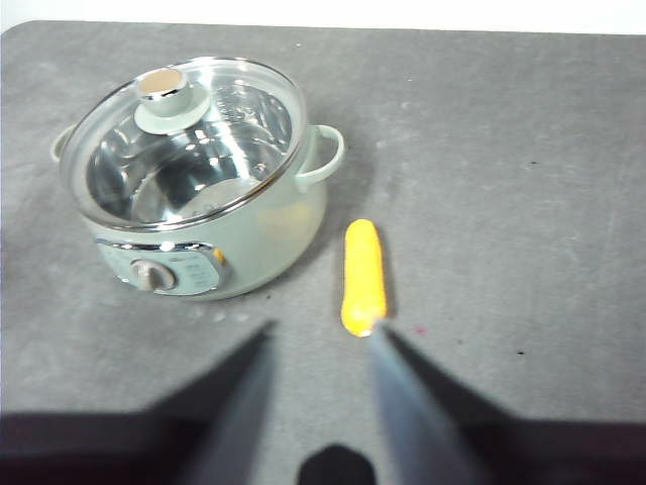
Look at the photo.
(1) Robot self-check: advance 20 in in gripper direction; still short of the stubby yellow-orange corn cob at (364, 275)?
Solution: No.
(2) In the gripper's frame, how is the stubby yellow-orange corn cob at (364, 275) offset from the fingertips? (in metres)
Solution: 0.033 m to the right, 0.116 m down and 0.279 m forward.
